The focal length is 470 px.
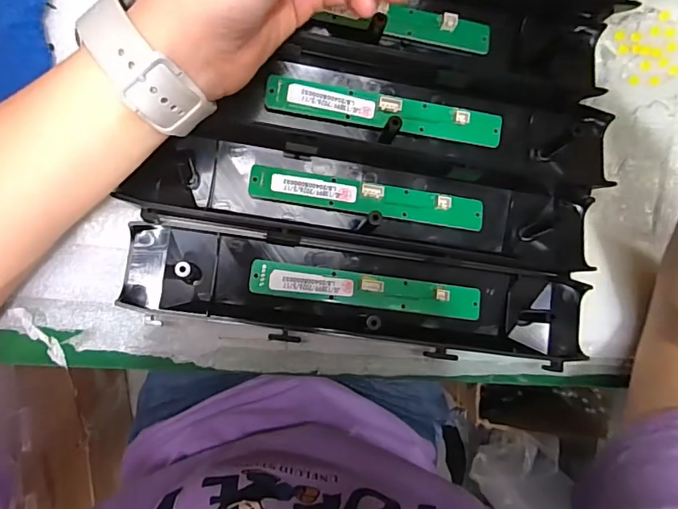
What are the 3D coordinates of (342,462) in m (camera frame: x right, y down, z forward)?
(0.002, 0.142, 0.320)

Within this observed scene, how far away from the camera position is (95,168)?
198 millimetres

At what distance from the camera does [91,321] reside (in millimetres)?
271

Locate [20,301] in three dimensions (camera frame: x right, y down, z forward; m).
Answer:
(-0.187, 0.027, 0.267)

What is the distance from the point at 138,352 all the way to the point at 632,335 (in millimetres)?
318

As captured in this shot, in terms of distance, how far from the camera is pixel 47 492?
2.105ft

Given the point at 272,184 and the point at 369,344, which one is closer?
the point at 272,184

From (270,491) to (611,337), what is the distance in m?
0.24

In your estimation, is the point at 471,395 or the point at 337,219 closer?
the point at 337,219

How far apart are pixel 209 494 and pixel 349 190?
7.39 inches

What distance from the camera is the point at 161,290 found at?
0.862ft

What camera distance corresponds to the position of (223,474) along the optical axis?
277mm

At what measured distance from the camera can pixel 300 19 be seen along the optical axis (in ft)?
0.73

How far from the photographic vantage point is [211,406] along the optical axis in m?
0.44

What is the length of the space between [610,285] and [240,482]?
0.26 metres

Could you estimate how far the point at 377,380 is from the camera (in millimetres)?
492

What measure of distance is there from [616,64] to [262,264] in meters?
0.25

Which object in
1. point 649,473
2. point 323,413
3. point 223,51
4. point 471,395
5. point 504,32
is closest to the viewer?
point 223,51

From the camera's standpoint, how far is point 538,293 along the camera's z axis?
305mm

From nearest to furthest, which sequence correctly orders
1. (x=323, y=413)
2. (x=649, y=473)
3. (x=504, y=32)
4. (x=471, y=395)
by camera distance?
(x=649, y=473) < (x=504, y=32) < (x=323, y=413) < (x=471, y=395)

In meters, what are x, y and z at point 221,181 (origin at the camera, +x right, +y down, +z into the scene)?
(-0.069, -0.043, 0.272)

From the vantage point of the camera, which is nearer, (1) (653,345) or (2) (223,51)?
(2) (223,51)

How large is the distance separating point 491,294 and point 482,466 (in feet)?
2.93
